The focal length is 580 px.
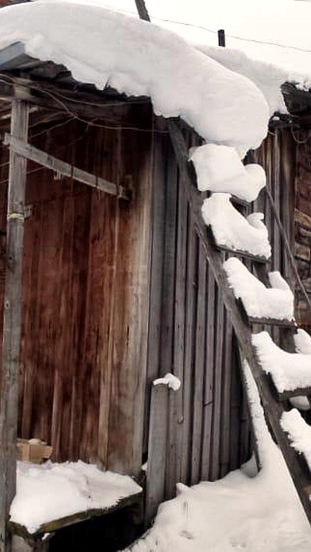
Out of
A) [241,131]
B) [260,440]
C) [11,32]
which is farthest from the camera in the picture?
[260,440]

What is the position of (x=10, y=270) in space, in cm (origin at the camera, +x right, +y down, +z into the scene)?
(-105, -4, 418)

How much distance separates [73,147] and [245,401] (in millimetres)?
3132

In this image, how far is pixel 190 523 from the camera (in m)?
4.62

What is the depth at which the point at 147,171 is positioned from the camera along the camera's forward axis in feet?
17.1

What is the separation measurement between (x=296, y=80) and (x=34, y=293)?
343cm

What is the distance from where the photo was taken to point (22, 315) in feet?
20.1

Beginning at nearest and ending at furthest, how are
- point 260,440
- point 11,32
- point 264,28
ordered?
point 11,32 < point 260,440 < point 264,28

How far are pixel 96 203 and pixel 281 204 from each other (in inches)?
95.8

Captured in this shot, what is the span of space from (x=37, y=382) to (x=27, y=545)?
6.65ft

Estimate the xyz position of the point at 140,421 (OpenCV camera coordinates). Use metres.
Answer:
(-0.13, 1.25, 4.96)

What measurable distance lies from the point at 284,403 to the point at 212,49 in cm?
329

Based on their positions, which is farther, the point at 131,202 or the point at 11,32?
the point at 131,202

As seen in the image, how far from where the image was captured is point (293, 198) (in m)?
7.02

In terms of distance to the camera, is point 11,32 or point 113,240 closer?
point 11,32

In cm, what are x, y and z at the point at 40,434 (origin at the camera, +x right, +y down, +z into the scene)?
(-114, 159, 576)

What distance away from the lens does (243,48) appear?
25.8 meters

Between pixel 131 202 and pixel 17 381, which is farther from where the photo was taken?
pixel 131 202

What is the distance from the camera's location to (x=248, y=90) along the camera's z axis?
482 cm

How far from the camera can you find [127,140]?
536cm

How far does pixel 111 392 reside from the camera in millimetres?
5141

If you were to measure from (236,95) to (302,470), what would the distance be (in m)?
2.94

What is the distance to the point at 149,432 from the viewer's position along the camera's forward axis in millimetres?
4965
